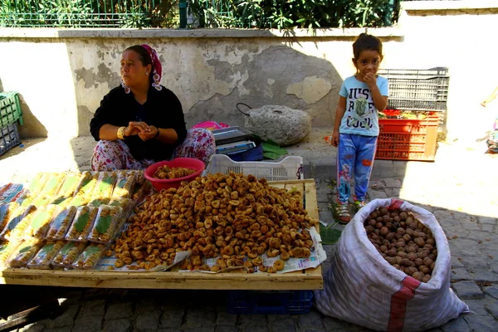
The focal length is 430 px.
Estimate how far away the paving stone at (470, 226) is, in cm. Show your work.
Edges: (462, 227), (479, 227)
True span ≈ 14.9 cm
Span in the image = 479 - 462 = 17 px
Depth = focal length × true span / span in the image = 430 × 14.9 / 17 = 376.9 cm
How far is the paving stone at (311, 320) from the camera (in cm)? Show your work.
Edges: (297, 322), (322, 322)
True span ≈ 15.3 cm
Span in the image = 322 - 297 = 25 px
Depth = focal length × true span / span in the image = 430 × 15.3 / 25 = 263.2 cm
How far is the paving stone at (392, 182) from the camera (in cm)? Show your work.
Edges: (383, 181), (401, 182)
True span ≈ 19.5 cm
Span in the image = √((401 - 383)² + (182 - 181)²) = 18 px
Depth = focal length × true span / span in the image = 430 × 19.5 / 18 = 465.8 cm
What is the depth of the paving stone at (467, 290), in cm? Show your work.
Edges: (452, 283), (483, 296)
True span ≈ 22.2 cm
Span in the image = √((483 - 452)² + (296 - 283)²) = 34 px
Depth = focal length × true span / span in the image = 430 × 22.2 / 34 = 280.8 cm
